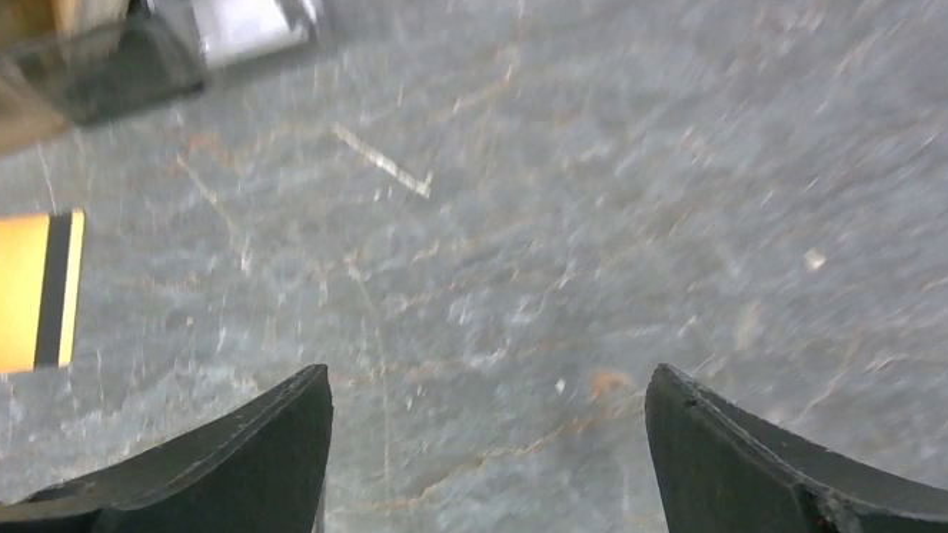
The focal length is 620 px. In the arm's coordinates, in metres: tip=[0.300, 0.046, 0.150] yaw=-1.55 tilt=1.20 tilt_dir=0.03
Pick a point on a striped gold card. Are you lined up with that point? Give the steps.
Striped gold card: at (23, 312)
Spot straight below the gripper: (501, 438)
Error right in the picture ≈ -0.248 m
Error up in the picture ≈ 0.064 m
Picture right, in the arm's axes = (cos(yaw), sin(yaw)) = (cos(-1.55), sin(-1.55)) = (0.021, -1.000)
Picture up, in the arm's axes = (-sin(yaw), cos(yaw)) = (1.000, 0.021)
Move = error right × picture right + error up × picture up = -0.248 × (0.021, -1.000) + 0.064 × (1.000, 0.021) = (0.059, 0.249) m
Target = tip + move = (0.300, 0.046) + (0.059, 0.249) = (0.359, 0.295) m
Length of the move = √(0.059² + 0.249²) = 0.256 m
Lined up (within 0.02 m)? 0.256 ≥ 0.02, so no
